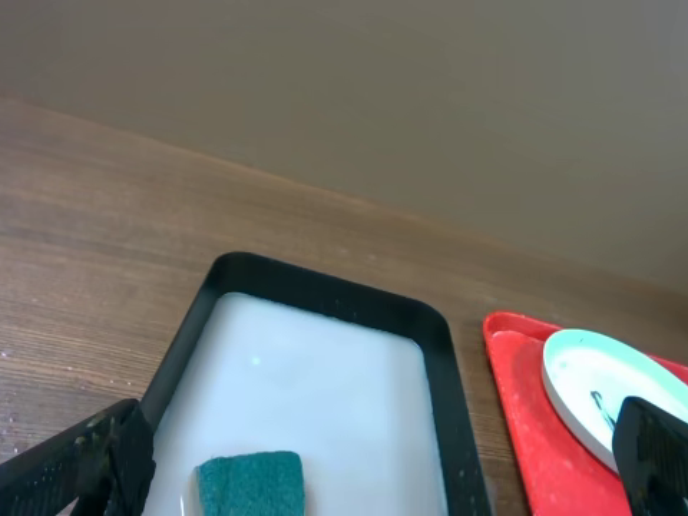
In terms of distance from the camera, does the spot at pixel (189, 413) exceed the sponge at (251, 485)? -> Yes
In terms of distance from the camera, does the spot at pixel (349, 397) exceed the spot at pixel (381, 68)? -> No
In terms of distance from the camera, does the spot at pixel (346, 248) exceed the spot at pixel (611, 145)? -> No
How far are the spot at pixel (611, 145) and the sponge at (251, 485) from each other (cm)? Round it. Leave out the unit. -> 59
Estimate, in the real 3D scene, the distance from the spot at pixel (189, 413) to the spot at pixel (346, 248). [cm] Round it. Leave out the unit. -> 26
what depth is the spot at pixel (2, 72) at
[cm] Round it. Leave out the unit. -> 54
